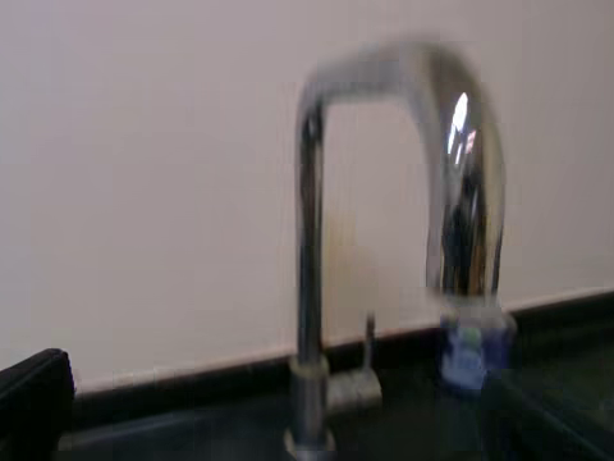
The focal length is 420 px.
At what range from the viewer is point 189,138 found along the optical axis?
0.419 metres

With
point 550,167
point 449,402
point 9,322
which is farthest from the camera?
point 550,167

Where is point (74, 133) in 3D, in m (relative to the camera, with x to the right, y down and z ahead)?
(-0.221, -0.092, 0.382)

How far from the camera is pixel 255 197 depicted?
458mm

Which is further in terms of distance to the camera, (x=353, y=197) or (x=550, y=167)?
(x=550, y=167)

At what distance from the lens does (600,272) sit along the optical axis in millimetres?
653

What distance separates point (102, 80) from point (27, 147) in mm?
95

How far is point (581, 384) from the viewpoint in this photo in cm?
49.7

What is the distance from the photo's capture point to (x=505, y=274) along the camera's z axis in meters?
0.595

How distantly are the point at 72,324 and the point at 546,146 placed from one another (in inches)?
24.11

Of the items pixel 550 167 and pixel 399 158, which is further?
pixel 550 167

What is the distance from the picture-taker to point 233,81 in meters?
0.420

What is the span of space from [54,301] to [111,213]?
0.110 m

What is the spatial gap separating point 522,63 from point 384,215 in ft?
0.804

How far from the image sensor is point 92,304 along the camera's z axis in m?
0.425

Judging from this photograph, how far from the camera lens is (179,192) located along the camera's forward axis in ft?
1.408

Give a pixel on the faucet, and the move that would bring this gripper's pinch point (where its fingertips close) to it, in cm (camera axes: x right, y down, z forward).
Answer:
[308, 258], offset (0.8, -1.1, 28.4)

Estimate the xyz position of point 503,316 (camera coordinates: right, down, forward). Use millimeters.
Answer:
(222, 99, 493)
